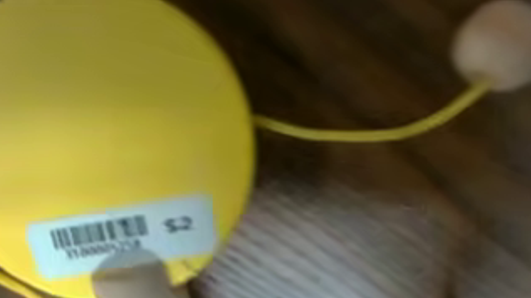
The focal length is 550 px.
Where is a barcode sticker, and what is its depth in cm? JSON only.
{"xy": [166, 226], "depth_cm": 8.7}
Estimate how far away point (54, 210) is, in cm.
8.6
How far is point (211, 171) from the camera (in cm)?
8.3
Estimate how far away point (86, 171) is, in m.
0.084
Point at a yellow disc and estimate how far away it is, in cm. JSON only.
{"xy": [91, 128], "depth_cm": 8.2}
